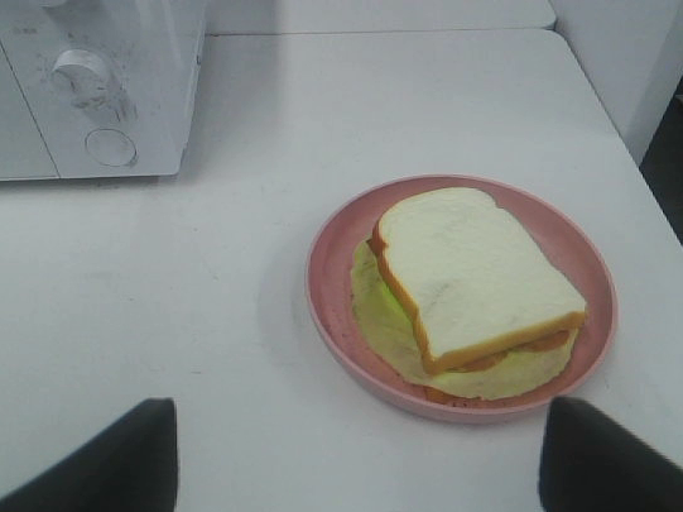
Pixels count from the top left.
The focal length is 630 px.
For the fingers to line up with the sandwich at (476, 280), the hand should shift eight centimetres right.
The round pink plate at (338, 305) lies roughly thirty-two centimetres from the fingertips.
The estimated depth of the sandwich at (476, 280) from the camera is forty centimetres.
